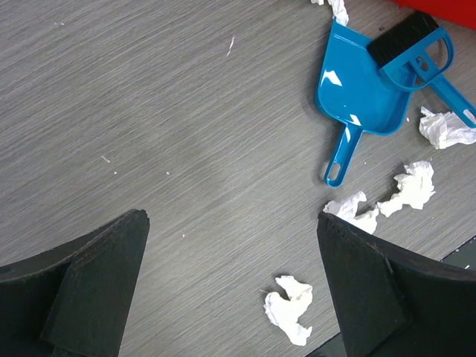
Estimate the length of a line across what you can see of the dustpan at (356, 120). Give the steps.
Real size ≈ 15.9 cm
Edges: (341, 184), (372, 59)
Size in pixels = sqrt((372 - 341)^2 + (184 - 59)^2) = 129 px
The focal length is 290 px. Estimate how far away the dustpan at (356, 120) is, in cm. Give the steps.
Depth = focal length * real size / size in pixels = 290 * 15.9 / 129 = 35.7 cm
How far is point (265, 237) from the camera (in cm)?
34.8
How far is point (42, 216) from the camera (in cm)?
30.6
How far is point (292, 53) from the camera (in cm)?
33.9
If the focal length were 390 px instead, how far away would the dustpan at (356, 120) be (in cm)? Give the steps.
Depth = focal length * real size / size in pixels = 390 * 15.9 / 129 = 48.1 cm
